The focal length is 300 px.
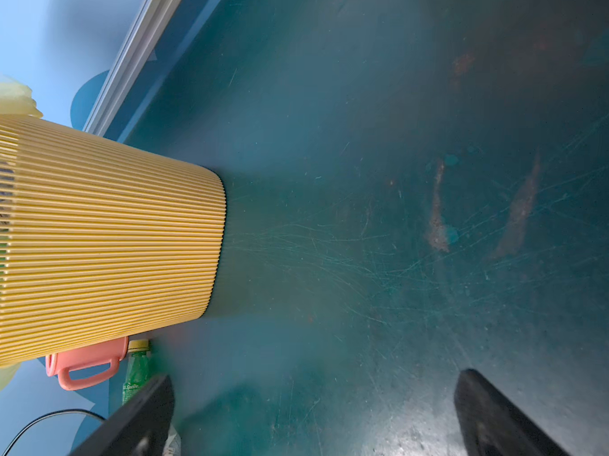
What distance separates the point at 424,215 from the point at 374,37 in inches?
5.80

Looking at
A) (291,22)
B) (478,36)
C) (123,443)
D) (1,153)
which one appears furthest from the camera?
(291,22)

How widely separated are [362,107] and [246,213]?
7.00 inches

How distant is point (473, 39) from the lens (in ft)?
0.629

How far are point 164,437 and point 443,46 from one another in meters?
0.251

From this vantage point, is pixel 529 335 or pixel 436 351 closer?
pixel 529 335

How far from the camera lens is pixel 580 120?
154mm

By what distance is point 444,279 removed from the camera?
0.648 feet

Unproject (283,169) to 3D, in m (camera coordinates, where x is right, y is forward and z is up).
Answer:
(-0.022, 0.317, 0.059)

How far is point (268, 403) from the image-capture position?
0.312 m

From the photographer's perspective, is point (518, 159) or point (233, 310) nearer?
point (518, 159)

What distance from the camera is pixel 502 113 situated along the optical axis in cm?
17.9

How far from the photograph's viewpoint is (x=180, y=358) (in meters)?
0.453

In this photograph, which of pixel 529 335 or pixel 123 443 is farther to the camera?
pixel 529 335

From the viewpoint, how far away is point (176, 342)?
1.527ft

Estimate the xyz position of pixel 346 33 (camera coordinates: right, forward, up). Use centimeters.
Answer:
(3.8, 26.7, 16.5)

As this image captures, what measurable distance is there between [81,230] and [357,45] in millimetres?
290

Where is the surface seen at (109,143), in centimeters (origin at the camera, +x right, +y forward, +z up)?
(-20.8, 32.0, 8.5)

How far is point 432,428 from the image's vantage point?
0.198 m

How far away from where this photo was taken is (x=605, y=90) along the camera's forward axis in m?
0.147

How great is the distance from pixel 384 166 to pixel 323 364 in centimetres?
16.3

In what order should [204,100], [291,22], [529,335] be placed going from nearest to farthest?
[529,335] < [291,22] < [204,100]

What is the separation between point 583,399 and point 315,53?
1.005 ft
